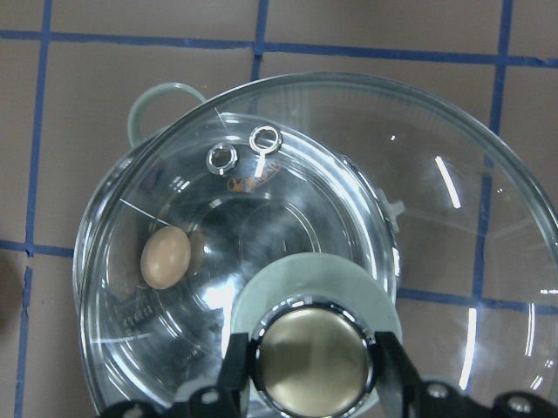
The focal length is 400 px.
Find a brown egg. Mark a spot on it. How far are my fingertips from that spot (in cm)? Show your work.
Where the fingertips would meet: pixel (311, 357), depth ≈ 16.0 cm
Brown egg: pixel (167, 252), depth ≈ 23.9 cm
Forward = object depth - fingertip depth = 23.9 - 16.0 = 7.9 cm
Right of the fingertips ≈ -8.0 cm
Down from the fingertips ≈ -3.3 cm
Distance = √(forward² + right² + down²) = √(7.9² + (-8.0)² + (-3.3)²) = 11.7 cm
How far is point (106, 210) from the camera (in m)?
0.21
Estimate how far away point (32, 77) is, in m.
0.45
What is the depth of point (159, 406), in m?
0.22
